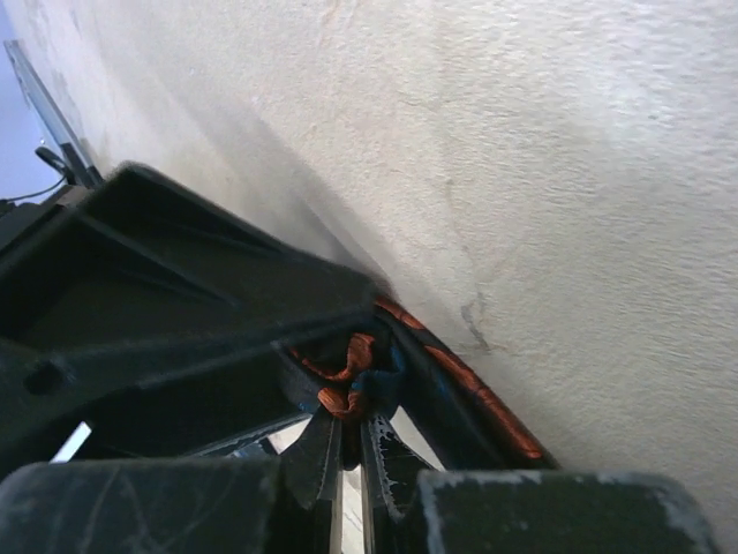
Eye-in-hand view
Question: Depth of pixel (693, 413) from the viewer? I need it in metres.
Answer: 0.084

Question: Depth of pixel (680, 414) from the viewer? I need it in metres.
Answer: 0.086

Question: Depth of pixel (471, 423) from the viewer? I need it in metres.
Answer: 0.127

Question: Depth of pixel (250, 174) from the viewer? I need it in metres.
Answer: 0.193

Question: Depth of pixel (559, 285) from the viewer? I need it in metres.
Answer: 0.096

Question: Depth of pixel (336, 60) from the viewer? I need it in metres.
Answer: 0.124

